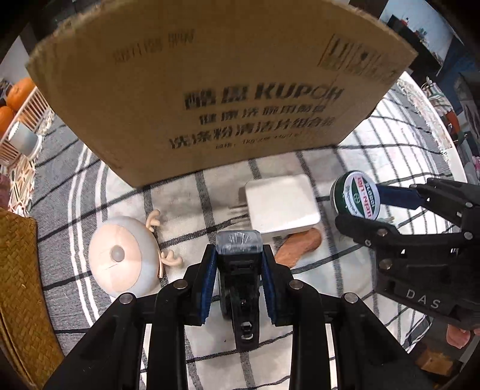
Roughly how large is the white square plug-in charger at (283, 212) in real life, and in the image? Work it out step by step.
Actual size: about 4.6 cm
Endpoints: (276, 177), (288, 234)
Size in the image = sqrt((288 - 276)^2 + (234 - 177)^2) = 58 px
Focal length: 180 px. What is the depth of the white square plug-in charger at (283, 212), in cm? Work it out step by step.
Depth = focal length * actual size / size in the image = 180 * 4.6 / 58 = 14.3 cm
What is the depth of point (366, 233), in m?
0.10
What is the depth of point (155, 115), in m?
0.08
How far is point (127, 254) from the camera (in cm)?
11.4
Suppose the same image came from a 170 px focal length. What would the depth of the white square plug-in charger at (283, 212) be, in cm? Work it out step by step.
Depth = focal length * actual size / size in the image = 170 * 4.6 / 58 = 13.5 cm
